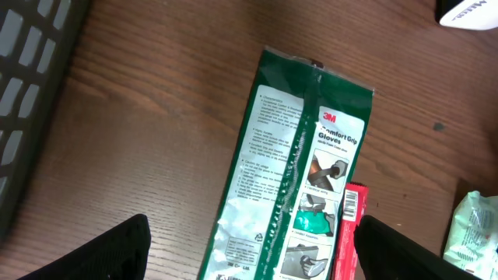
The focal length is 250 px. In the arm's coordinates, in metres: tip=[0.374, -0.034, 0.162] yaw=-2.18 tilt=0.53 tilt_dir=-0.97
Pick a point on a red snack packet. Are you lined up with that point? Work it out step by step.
Red snack packet: pixel (356, 190)
Where the gripper would land: (217, 177)
Error right in the picture ≈ 0.157 m
Error up in the picture ≈ -0.016 m
Picture right, in the arm's axes = (cos(yaw), sin(yaw)) = (cos(-2.18), sin(-2.18)) = (-0.572, -0.820)
Picture up, in the arm's axes = (-sin(yaw), cos(yaw)) = (0.820, -0.572)
Move = error right · picture right + error up · picture up = 0.157 · (-0.572, -0.820) + (-0.016) · (0.820, -0.572) = (-0.103, -0.120) m
New position = tip + move = (0.374, -0.034) + (-0.103, -0.120) = (0.271, -0.154) m
Distance to move = √((-0.103)² + (-0.120)²) = 0.158 m
Lined up (within 0.02 m)? 0.158 ≥ 0.02, so no
